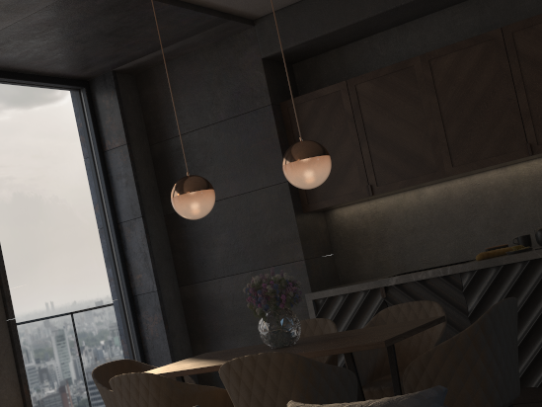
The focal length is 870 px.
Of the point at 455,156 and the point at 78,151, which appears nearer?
the point at 455,156

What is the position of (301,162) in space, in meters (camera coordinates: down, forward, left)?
(-0.19, 4.22, -0.14)

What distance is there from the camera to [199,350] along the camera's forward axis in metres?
7.05

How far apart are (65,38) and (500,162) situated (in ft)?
9.95

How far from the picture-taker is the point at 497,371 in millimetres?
3705

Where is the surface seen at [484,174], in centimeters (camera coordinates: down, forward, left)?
(-20, 637, -150)

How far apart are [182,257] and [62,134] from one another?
1378 mm

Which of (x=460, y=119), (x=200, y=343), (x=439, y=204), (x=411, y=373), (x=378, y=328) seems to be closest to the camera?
(x=411, y=373)

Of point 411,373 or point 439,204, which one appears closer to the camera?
point 411,373

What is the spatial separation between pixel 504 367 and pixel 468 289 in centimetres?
214

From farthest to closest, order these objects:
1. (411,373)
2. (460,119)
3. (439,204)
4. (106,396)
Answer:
(439,204), (460,119), (106,396), (411,373)

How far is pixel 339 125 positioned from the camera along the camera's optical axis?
21.4ft

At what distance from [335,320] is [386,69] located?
5.98 feet

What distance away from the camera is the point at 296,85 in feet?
23.2

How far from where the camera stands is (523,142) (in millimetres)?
5890

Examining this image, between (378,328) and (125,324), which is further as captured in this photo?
(125,324)

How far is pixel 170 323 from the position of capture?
692cm

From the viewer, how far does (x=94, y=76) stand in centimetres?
703

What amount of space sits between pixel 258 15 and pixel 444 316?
312 centimetres

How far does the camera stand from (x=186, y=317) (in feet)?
23.3

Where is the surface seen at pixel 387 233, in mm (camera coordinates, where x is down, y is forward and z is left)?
(233, 6744, -880)

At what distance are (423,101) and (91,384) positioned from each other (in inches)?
124

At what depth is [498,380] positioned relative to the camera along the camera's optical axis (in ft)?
12.2
